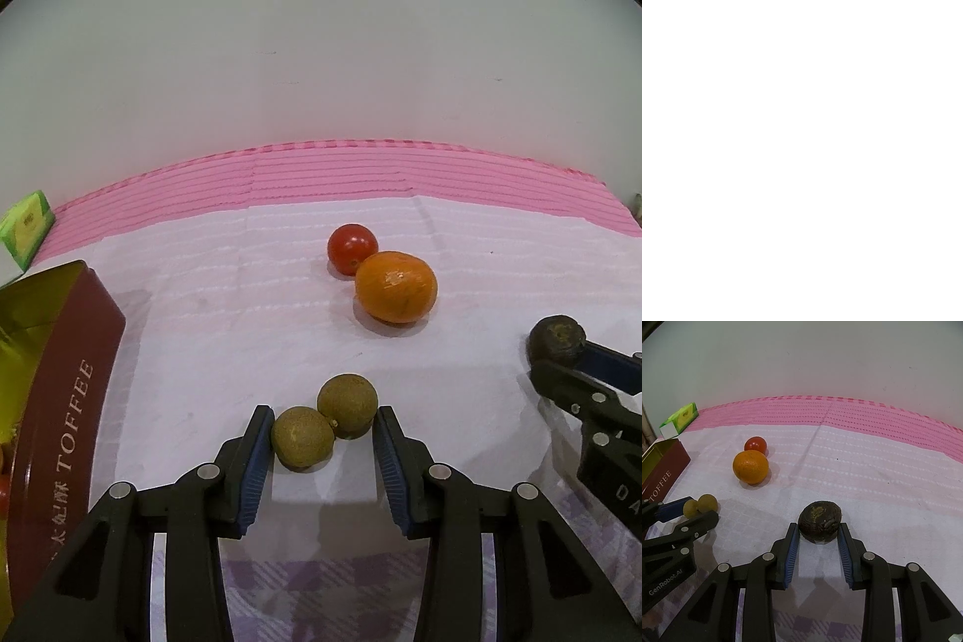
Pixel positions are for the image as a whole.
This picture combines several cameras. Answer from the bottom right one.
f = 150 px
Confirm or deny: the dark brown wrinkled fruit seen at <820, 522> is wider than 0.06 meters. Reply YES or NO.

NO

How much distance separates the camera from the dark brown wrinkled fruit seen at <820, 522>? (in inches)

Its depth is about 4.3 inches.

